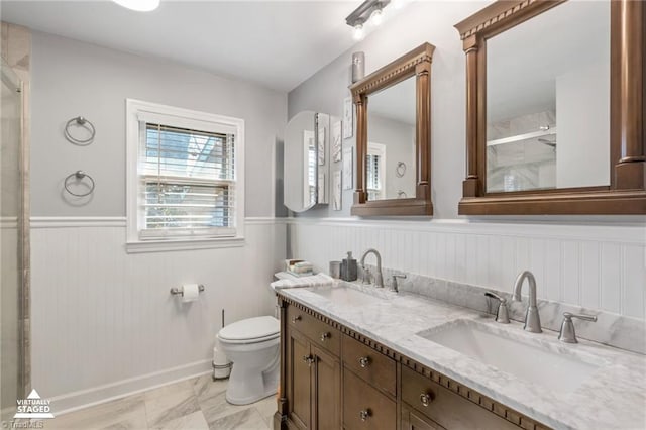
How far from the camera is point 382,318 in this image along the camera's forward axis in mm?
1251

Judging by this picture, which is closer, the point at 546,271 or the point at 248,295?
the point at 546,271

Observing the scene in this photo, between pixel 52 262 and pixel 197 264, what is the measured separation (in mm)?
918

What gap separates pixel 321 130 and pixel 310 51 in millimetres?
579

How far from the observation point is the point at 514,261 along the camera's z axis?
1.24 meters

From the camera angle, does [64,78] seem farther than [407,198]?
Yes

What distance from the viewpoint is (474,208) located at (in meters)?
1.34

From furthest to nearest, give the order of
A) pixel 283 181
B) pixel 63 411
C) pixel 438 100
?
1. pixel 283 181
2. pixel 63 411
3. pixel 438 100

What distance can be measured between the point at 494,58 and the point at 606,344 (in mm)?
1184

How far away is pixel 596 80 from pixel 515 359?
1021 millimetres

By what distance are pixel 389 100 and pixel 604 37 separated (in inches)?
39.5

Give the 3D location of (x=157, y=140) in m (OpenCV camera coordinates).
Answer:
(-1.33, -0.60, 2.38)

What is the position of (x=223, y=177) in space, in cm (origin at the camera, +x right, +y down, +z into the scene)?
(-90, -34, 267)

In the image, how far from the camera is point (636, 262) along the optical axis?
94cm

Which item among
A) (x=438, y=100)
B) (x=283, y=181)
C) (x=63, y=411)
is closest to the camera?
(x=438, y=100)

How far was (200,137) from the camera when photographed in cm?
257

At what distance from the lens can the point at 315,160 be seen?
2.43 m

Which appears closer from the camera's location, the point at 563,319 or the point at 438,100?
the point at 563,319

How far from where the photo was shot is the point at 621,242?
966mm

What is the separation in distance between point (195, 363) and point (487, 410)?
2.39 meters

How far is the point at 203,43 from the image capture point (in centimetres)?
215

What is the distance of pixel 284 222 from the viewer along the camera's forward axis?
296 centimetres

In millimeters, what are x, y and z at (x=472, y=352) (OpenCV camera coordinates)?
(592, 544, 1168)
